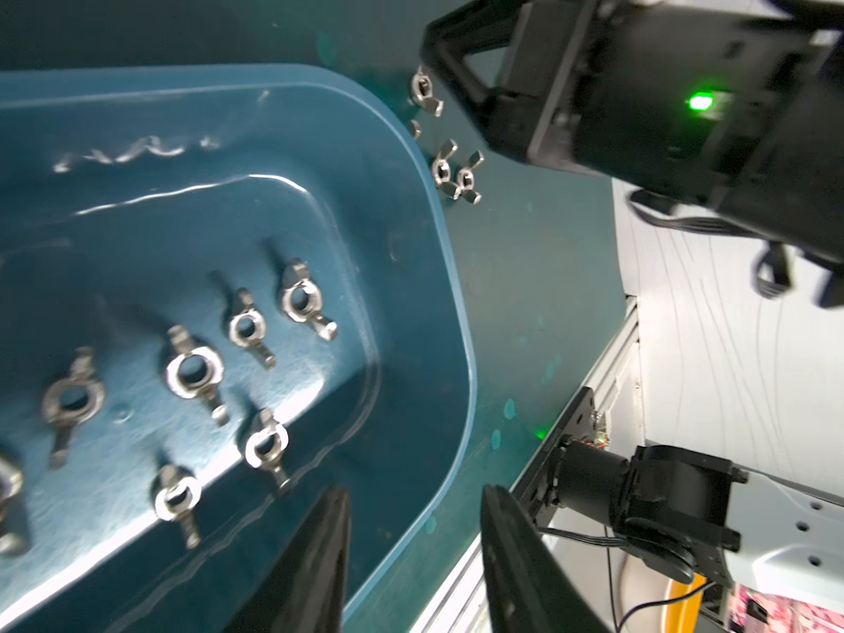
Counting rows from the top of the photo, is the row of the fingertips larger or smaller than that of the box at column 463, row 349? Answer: larger
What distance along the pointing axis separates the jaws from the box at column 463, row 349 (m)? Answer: ~0.076 m
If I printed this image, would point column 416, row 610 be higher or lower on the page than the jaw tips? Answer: lower
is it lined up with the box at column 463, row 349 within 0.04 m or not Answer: yes
